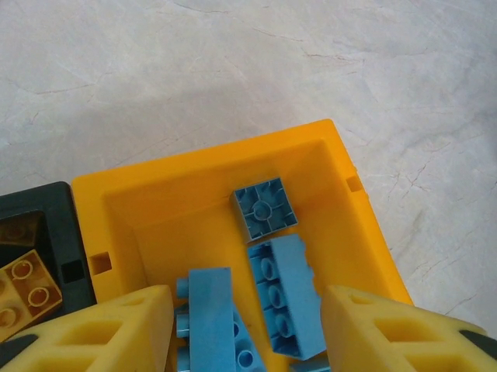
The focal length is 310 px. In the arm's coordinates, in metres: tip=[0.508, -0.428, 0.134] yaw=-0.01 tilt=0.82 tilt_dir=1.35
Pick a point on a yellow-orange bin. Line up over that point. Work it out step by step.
Yellow-orange bin: pixel (117, 203)
Going straight down, the gripper lands at: (222, 300)
Offset right in the picture ≈ -0.048 m
Offset up in the picture ≈ 0.039 m
Picture right, in the arm's axes = (cos(yaw), sin(yaw)) = (cos(-0.01), sin(-0.01)) = (1.000, -0.010)
Picture up, in the arm's axes = (-sin(yaw), cos(yaw)) = (0.010, 1.000)
Move = offset right × picture right + offset up × picture up = -0.048 × (1.000, -0.010) + 0.039 × (0.010, 1.000) = (-0.048, 0.039) m
New position = tip + move = (0.508, -0.428) + (-0.048, 0.039) = (0.460, -0.389) m
Distance to move = √((-0.048)² + 0.039²) = 0.062 m
Lined up to begin with (within 0.02 m)? 0.062 ≥ 0.02, so no
